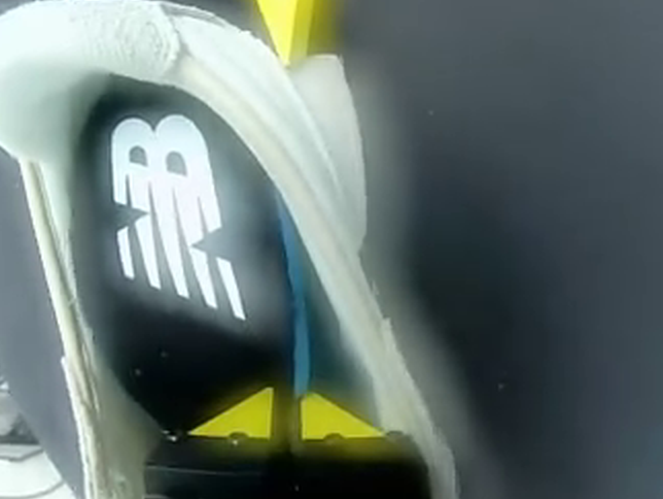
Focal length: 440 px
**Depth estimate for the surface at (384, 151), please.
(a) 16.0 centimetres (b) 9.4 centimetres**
a

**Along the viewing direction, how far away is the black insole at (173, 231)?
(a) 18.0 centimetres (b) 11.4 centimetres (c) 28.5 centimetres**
b

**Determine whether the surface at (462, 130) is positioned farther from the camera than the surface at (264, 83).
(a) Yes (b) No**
a

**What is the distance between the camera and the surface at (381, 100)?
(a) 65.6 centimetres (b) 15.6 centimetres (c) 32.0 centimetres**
b

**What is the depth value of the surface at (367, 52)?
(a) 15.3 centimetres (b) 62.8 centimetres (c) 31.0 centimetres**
a

